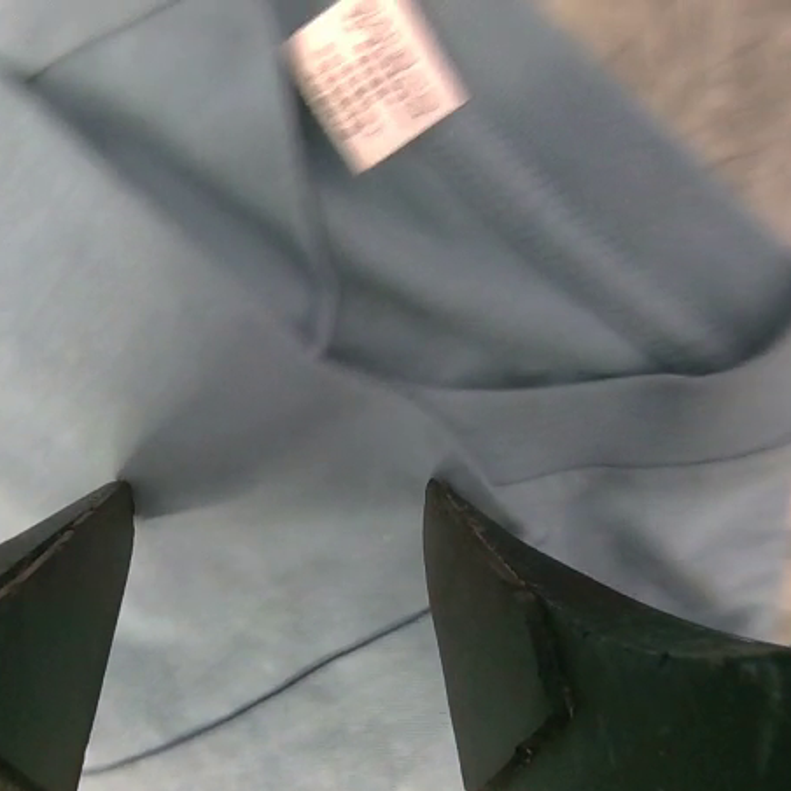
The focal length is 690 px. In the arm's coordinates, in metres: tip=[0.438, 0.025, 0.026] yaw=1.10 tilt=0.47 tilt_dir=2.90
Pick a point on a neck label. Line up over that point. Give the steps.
Neck label: at (377, 79)
Spot straight below the gripper: (280, 484)
Error right in the picture: about 0.019 m
Error up in the picture: about 0.082 m
Picture right, in the arm's axes = (cos(yaw), sin(yaw)) = (cos(1.10), sin(1.10)) = (0.454, 0.891)
Picture up, in the arm's axes = (-sin(yaw), cos(yaw)) = (-0.891, 0.454)
Move = error right * picture right + error up * picture up = 0.019 * (0.454, 0.891) + 0.082 * (-0.891, 0.454) = (-0.064, 0.054) m
New position = tip + move = (0.438, 0.025) + (-0.064, 0.054) = (0.374, 0.079) m
Distance to move = sqrt((-0.064)^2 + 0.054^2) = 0.084 m
Already lined up (within 0.02 m)? 0.084 >= 0.02, so no
